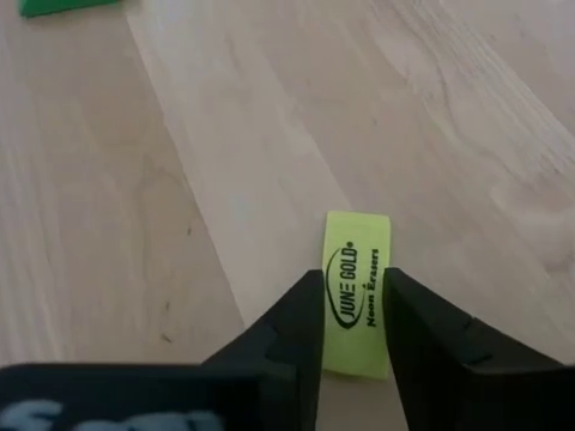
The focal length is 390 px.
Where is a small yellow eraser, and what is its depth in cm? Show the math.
Position in the image: (357, 232)
Opposite edges: (355, 375), (356, 213)
Span in the image = sqrt((356 - 355)^2 + (375 - 213)^2) = 162 px
Real span ≈ 4.6 cm
Distance = focal length * real span / span in the image = 390 * 4.6 / 162 = 11.1 cm
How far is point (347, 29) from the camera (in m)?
0.170
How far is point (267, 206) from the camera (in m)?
0.129
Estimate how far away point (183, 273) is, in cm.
11.8
